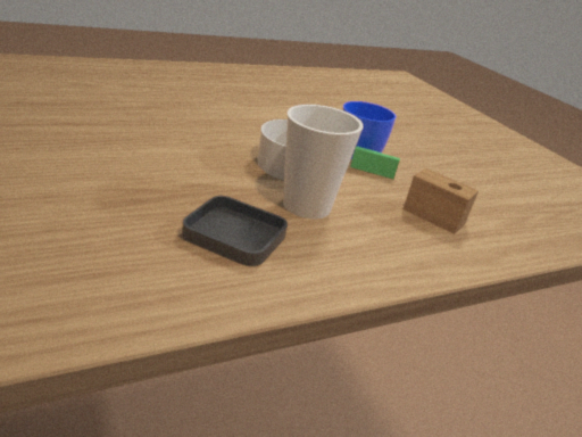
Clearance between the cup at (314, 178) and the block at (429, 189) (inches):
4 inches
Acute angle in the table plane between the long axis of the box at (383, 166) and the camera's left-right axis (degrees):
17 degrees
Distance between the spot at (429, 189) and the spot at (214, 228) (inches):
10 inches
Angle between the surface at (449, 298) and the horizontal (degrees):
89 degrees
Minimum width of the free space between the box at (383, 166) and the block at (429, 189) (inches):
2 inches
